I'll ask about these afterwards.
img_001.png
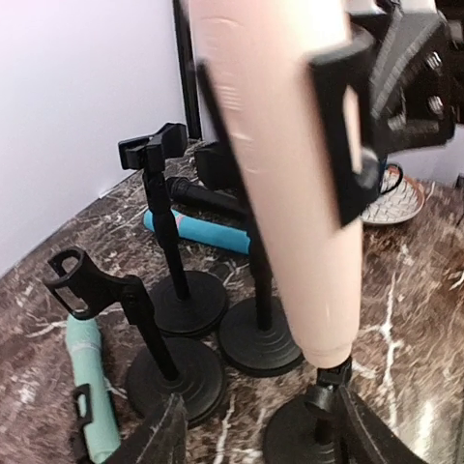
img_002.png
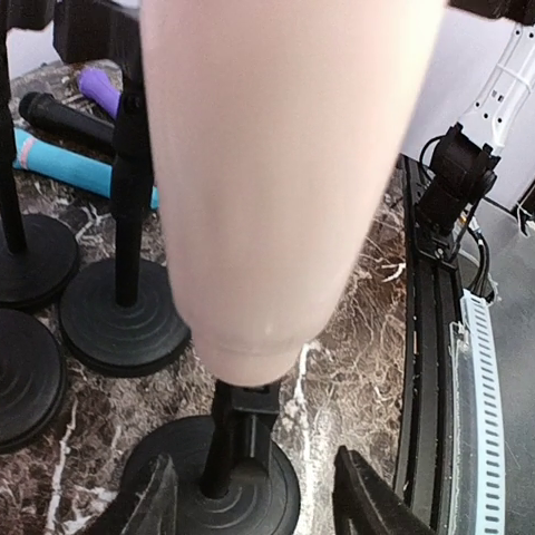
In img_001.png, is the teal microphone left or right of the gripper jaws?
left
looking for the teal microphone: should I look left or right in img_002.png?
left
